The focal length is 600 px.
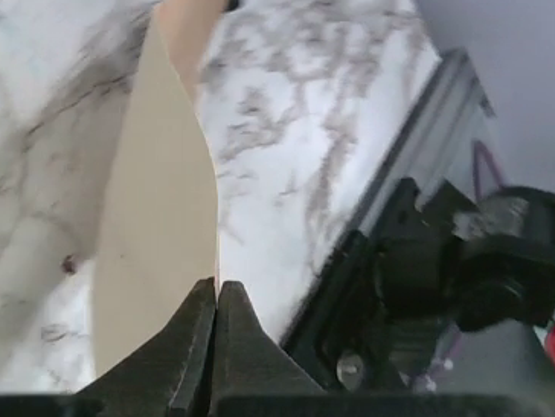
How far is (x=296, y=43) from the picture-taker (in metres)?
0.450

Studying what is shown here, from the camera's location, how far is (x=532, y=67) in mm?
635

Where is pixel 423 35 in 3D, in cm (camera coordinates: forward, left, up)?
(61.2, -14.6, 17.4)

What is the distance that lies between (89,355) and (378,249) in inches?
10.12

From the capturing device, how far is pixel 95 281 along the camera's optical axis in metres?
0.284

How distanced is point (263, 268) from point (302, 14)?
7.95 inches

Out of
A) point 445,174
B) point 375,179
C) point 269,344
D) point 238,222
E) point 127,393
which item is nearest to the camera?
point 127,393

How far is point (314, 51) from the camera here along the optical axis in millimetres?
466

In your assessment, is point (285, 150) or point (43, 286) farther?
point (285, 150)

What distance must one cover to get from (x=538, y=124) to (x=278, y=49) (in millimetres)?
378

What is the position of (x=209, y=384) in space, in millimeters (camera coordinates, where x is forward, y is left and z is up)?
(86, 10, -26)

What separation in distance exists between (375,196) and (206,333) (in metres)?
0.405

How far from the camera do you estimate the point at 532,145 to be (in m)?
0.696

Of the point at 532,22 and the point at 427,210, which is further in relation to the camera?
the point at 532,22

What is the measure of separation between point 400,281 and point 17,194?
0.924 feet

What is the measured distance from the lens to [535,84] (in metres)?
0.646

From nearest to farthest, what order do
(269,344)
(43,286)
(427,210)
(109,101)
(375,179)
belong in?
(269,344), (43,286), (109,101), (375,179), (427,210)

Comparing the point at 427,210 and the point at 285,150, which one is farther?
the point at 427,210

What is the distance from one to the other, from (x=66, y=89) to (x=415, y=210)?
13.23 inches

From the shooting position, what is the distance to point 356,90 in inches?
19.81

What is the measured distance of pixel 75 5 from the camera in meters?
0.309

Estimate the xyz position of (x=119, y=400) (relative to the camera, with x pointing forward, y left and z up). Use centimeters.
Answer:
(7.5, 2.0, -2.5)

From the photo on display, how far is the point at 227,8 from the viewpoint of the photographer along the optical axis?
0.387 meters
